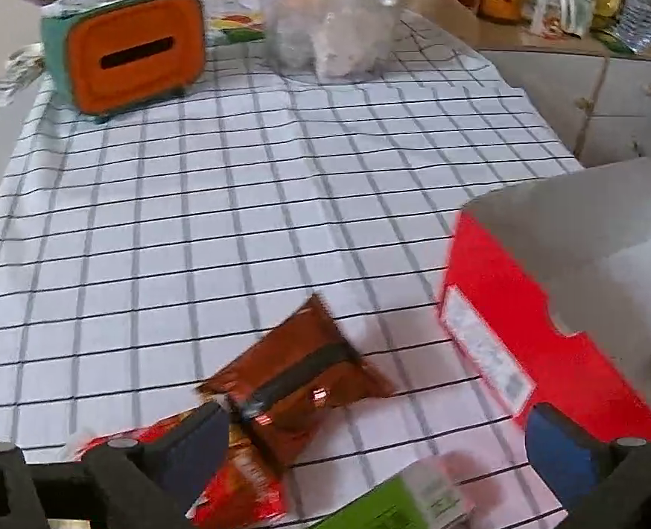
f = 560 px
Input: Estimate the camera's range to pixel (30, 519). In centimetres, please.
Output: Approximately 6.4 centimetres.
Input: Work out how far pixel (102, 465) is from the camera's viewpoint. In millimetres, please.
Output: Approximately 83 millimetres.
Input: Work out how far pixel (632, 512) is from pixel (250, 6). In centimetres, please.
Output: Approximately 103.0 centimetres.
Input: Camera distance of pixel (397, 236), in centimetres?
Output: Approximately 50.5 centimetres.
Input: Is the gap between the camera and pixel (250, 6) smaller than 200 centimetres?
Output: Yes.
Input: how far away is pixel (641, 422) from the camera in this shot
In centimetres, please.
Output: Approximately 24.4 centimetres.
